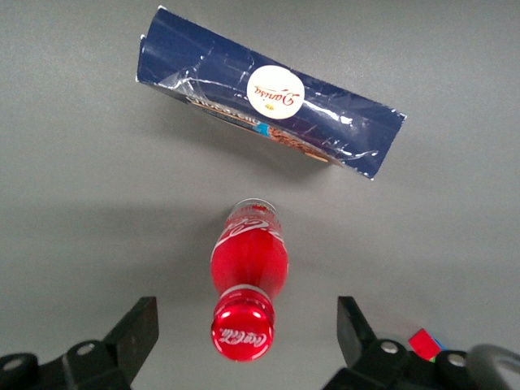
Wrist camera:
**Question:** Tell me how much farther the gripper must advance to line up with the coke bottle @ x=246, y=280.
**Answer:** 1.2 cm

